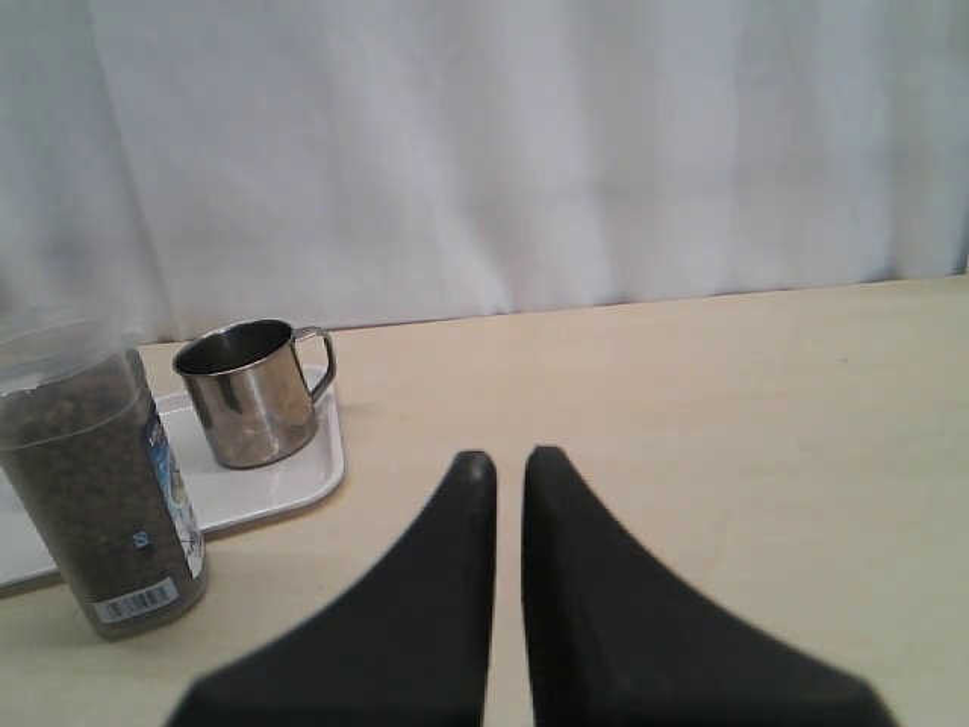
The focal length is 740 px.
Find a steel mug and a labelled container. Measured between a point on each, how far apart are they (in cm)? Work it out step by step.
Steel mug: at (253, 402), depth ≈ 53.6 cm
Labelled container: at (85, 453), depth ≈ 36.9 cm
Difference in the image plane ≈ 3.2 cm
Depth difference = 53.6 − 36.9 = 16.7 cm
Distance = √(difference in the image plane² + depth difference²) = √(3.2² + 16.7²) = 17.0 cm
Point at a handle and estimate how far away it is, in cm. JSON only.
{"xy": [311, 332], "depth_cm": 63.3}
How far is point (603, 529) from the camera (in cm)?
8.9
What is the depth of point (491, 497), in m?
0.100
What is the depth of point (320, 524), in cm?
48.9
